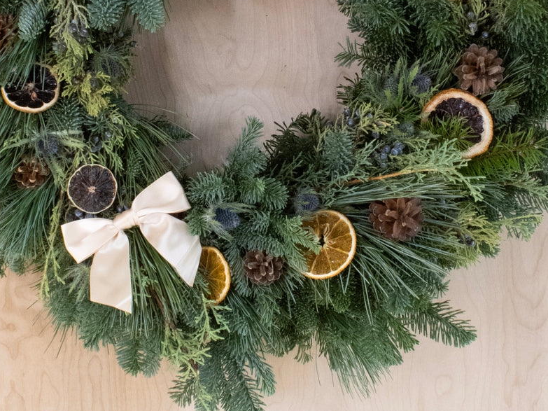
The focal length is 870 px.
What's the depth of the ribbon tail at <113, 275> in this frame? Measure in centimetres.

Approximately 74.2 cm.

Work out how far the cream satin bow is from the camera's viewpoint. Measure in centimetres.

Approximately 74.7 cm.

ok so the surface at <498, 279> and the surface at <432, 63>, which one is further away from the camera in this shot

The surface at <498, 279>.

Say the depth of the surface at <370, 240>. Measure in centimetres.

Approximately 74.2 cm.

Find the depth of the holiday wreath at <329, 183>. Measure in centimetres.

Approximately 74.7 cm.

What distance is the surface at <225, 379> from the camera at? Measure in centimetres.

Approximately 76.6 cm.

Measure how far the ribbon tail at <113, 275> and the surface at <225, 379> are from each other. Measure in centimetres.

Approximately 13.8 cm.

